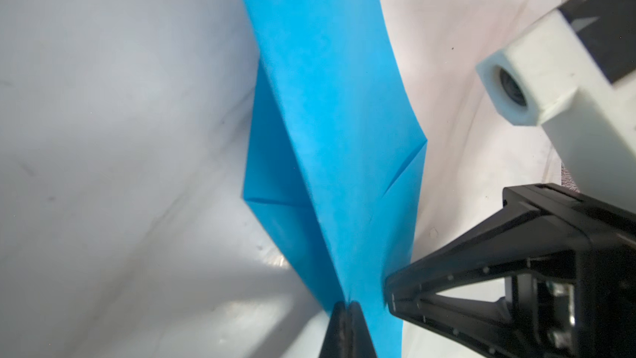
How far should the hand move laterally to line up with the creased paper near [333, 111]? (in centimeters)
left by 0.3 cm
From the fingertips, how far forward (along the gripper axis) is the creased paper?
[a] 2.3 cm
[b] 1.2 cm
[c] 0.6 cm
[a] 2.3 cm
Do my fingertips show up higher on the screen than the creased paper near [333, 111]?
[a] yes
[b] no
[b] no
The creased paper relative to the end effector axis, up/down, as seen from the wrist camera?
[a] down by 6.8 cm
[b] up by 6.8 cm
[b] up by 6.8 cm
